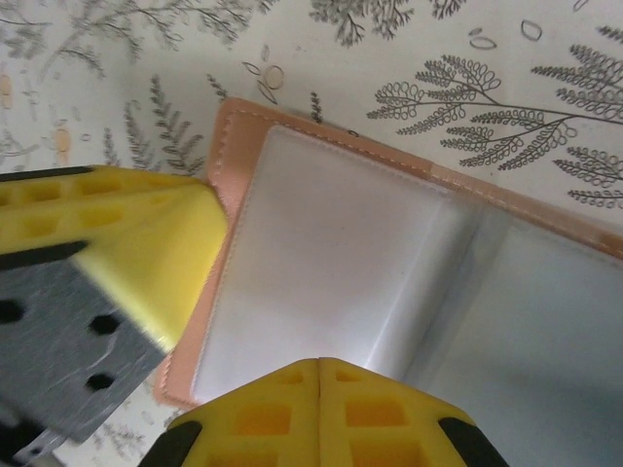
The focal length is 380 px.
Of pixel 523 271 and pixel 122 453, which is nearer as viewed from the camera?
pixel 523 271

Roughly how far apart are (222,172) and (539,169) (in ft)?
0.295

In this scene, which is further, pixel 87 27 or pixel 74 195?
pixel 87 27

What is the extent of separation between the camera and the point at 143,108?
0.502 feet

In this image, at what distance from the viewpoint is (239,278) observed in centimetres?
12.6

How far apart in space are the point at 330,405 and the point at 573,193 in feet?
0.239

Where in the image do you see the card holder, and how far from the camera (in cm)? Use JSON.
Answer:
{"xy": [340, 253], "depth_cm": 11.3}

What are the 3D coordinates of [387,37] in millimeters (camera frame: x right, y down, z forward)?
(20, -53, 103)

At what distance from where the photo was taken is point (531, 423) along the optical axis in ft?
0.325

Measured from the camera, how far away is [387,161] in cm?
10.5

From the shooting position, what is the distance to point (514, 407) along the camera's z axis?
10.0 cm

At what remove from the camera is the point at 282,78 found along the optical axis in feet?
0.395

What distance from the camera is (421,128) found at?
0.336ft

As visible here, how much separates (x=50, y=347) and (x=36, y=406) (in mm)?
17

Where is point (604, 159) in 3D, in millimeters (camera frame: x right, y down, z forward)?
(65, -17, 84)

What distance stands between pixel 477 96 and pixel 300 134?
0.049 m

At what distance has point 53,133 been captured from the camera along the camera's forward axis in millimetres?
187
